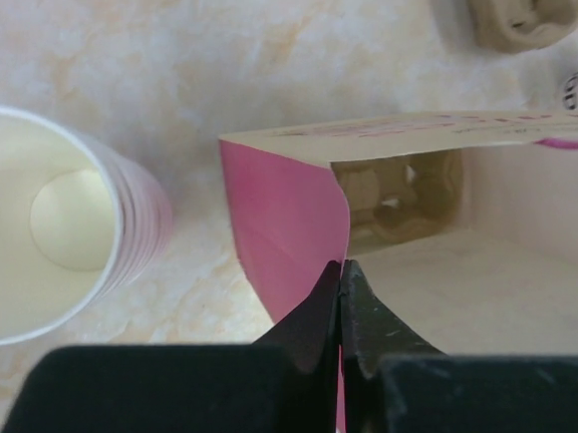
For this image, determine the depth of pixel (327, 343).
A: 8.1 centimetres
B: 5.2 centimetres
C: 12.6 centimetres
A
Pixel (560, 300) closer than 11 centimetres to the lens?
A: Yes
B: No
B
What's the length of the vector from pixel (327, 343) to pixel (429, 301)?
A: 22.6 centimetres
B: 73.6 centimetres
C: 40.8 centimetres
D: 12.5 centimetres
A
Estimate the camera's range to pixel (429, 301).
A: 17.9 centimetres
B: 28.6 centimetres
B
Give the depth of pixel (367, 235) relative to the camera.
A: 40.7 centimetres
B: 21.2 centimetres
A
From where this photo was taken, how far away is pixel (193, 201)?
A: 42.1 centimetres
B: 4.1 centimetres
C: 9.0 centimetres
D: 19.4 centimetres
A
